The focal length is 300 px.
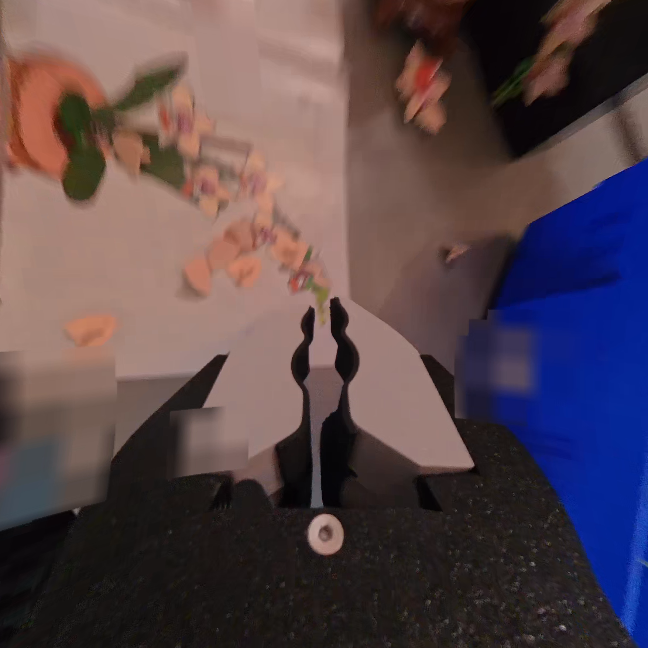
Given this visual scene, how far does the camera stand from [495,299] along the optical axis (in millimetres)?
240

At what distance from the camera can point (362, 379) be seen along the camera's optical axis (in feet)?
0.280

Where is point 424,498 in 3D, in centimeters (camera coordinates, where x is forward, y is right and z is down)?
(6.0, 2.0, 3.5)

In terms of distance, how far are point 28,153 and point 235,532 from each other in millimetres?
190

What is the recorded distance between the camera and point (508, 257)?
25.2 centimetres

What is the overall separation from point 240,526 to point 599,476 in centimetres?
13.4

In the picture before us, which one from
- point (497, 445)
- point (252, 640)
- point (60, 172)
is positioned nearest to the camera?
point (252, 640)

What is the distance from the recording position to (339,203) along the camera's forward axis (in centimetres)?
19.8

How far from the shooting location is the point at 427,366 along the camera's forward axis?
9.0 cm

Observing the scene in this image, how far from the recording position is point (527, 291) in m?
0.203

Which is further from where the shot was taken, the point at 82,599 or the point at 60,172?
the point at 60,172

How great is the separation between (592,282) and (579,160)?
9.25 inches

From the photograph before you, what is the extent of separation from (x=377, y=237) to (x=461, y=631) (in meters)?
0.196

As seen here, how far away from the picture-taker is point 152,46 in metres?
0.165

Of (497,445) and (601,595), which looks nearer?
(601,595)

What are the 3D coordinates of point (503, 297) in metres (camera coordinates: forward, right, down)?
(0.224, 0.136, -0.020)

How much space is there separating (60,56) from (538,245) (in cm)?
30.5

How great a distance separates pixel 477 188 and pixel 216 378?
260mm

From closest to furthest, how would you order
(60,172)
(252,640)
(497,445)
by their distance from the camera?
(252,640) → (497,445) → (60,172)

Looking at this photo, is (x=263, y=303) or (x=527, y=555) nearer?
(x=527, y=555)

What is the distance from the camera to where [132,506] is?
0.056 metres

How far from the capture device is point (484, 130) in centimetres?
25.7

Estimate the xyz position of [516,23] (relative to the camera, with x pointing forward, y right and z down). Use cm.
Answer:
(22.5, 14.4, -22.5)
